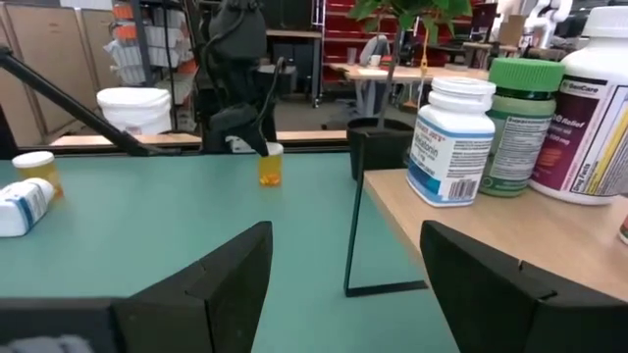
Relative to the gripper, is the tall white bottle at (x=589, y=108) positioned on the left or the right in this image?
Right
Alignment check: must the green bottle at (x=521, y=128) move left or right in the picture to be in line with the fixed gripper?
Left
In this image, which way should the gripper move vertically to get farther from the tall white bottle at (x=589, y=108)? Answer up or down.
Down
